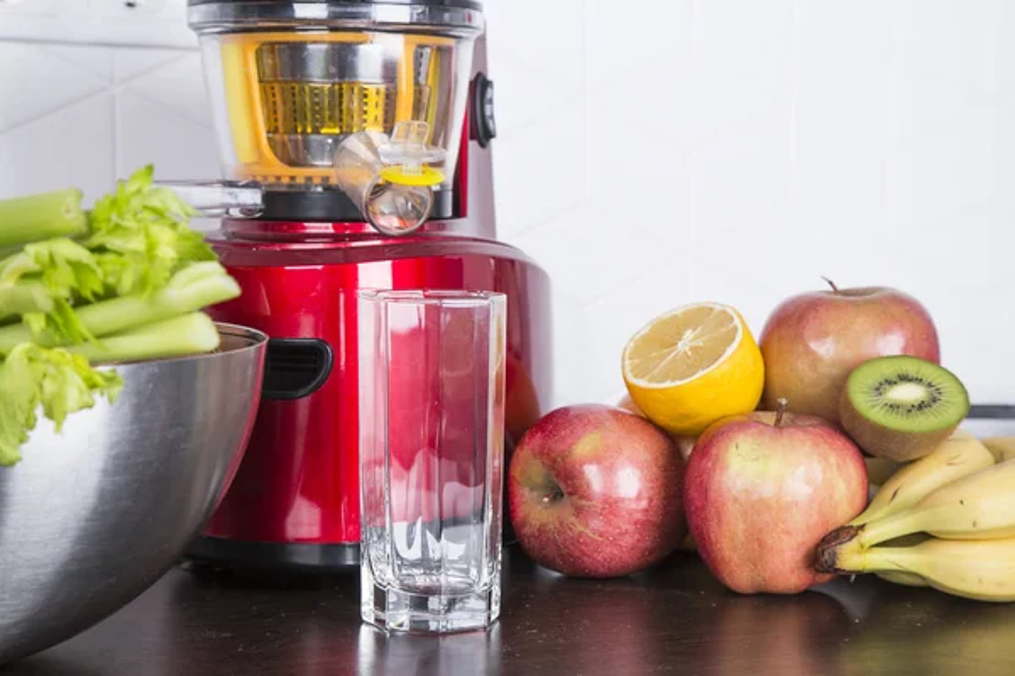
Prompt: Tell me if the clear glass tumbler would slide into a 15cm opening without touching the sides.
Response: Yep.

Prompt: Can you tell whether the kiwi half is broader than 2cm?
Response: Yep.

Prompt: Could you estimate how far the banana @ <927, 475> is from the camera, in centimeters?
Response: 108cm.

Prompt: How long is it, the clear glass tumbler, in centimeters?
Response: 15cm.

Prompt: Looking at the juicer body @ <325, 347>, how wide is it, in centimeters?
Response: 17cm.

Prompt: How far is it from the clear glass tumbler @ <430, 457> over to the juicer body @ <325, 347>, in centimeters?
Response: 7cm.

